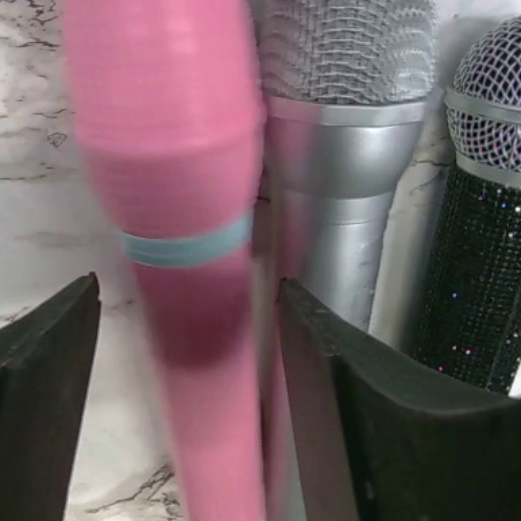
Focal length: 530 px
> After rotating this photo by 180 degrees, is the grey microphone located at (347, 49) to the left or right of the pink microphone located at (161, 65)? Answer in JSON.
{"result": "left"}
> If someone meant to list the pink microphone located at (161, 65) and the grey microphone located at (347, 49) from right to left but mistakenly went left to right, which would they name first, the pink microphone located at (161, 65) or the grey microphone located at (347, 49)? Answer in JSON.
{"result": "the pink microphone"}
